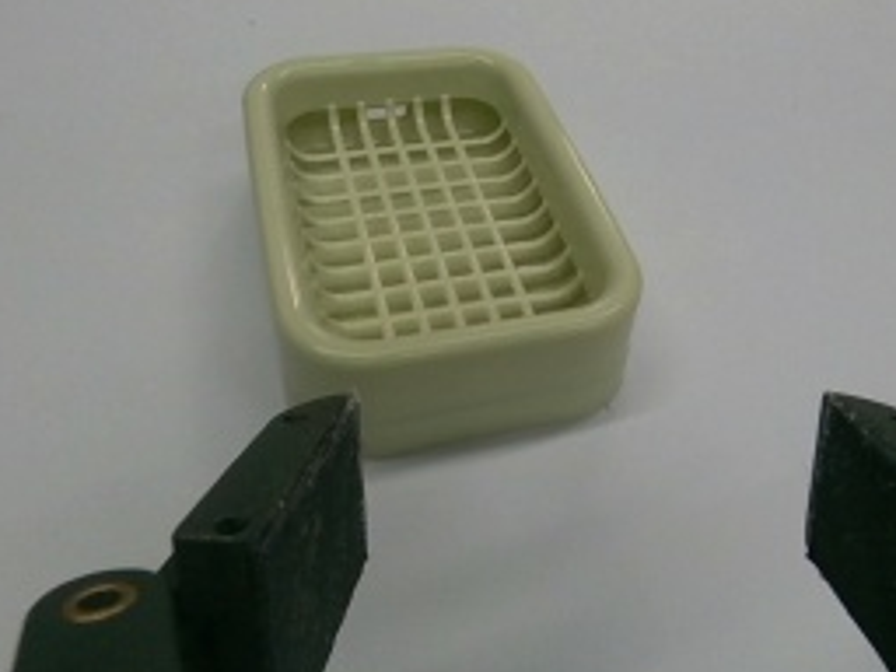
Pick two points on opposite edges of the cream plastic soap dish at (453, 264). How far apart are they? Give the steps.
True size ≈ 8.3 cm
Edge pixels: (270, 270), (607, 210)
Size in pixels = √((607 - 270)² + (270 - 210)²) = 342 px
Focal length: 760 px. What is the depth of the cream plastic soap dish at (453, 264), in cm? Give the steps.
Distance = focal length × true size / size in pixels = 760 × 8.3 / 342 = 18.4 cm
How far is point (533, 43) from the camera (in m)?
0.301
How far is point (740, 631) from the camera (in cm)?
16.0
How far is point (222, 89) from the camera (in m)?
0.267
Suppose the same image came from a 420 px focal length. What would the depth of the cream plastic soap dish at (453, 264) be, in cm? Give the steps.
Distance = focal length × true size / size in pixels = 420 × 8.3 / 342 = 10.2 cm
